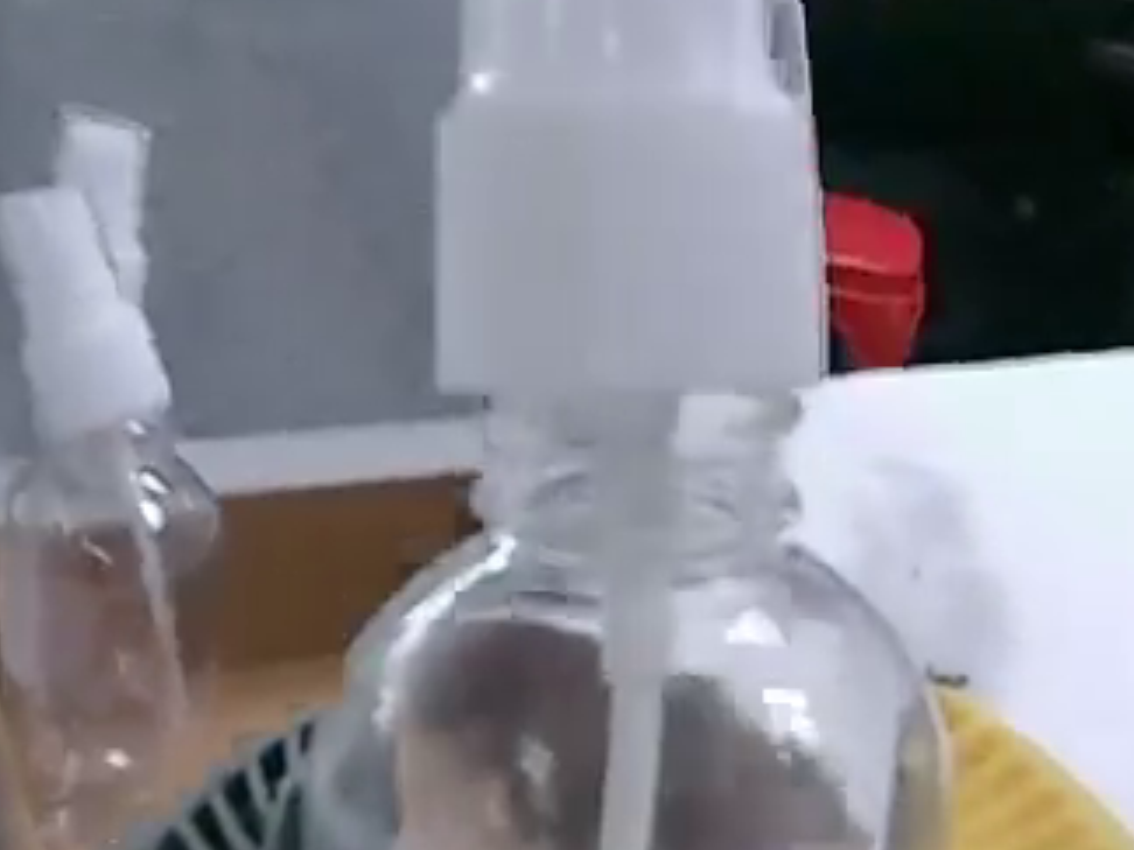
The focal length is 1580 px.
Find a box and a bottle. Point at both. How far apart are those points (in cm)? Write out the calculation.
Box: at (313, 561), depth ≈ 40.5 cm
Bottle: at (103, 561), depth ≈ 29.2 cm
Gap in the image plane ≈ 2.3 cm
Depth gap = 40.5 - 29.2 = 11.3 cm
Distance = √(gap in the image plane² + depth gap²) = √(2.3² + 11.3²) = 11.5 cm
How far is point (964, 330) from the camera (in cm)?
196.7
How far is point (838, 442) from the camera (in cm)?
58.7
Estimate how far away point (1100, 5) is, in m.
1.968
